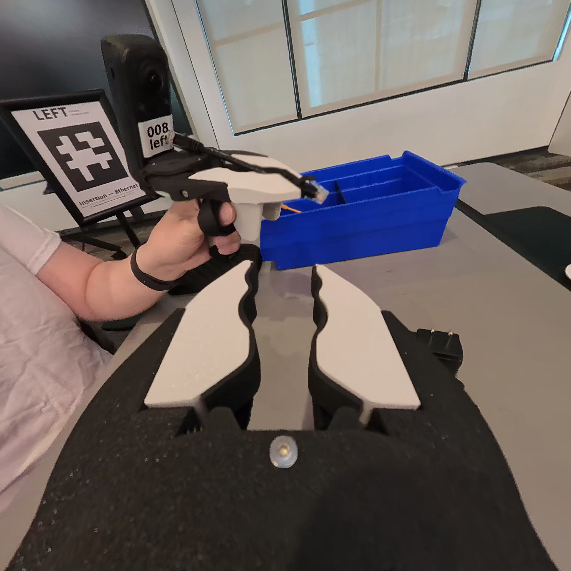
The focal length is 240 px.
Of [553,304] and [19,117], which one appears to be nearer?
[553,304]

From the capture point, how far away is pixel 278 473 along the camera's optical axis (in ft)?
0.15

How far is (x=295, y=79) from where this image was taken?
226.3 cm

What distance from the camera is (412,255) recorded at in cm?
38.0

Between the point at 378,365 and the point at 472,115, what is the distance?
3.36 m

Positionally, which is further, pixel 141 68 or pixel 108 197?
pixel 108 197

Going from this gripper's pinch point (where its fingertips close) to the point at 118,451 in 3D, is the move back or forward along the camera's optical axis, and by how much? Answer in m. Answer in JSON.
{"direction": "back", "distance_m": 0.091}

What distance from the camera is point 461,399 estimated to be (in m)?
0.06

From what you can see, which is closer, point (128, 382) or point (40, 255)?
point (128, 382)

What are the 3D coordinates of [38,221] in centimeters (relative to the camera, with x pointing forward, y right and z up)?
(297.5, -306.7, 79.2)

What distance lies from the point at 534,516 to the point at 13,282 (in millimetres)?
549

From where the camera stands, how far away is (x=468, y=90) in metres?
2.23

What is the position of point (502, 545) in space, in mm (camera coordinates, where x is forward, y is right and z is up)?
(38, 35, -42)

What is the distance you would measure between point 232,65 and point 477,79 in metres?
2.25

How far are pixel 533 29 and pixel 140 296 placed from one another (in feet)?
11.77

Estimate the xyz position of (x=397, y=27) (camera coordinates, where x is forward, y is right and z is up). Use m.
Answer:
(2.043, 0.955, 2.200)

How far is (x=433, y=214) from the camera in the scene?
0.34 meters

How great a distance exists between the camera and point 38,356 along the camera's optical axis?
30.8 cm

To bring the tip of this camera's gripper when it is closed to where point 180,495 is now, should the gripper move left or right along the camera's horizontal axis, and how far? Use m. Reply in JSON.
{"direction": "left", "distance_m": 0.018}

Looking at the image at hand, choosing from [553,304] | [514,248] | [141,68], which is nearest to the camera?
[141,68]

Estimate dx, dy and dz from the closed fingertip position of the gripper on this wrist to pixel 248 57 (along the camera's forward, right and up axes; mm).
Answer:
(2036, -334, 2066)

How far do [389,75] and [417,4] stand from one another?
0.45 meters

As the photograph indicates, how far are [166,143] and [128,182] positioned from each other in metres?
0.71

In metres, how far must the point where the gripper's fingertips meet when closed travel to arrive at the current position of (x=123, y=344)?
0.33

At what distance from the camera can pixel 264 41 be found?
2114 mm

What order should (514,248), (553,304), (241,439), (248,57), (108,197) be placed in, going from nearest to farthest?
1. (241,439)
2. (553,304)
3. (514,248)
4. (108,197)
5. (248,57)

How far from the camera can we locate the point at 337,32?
81.49 inches
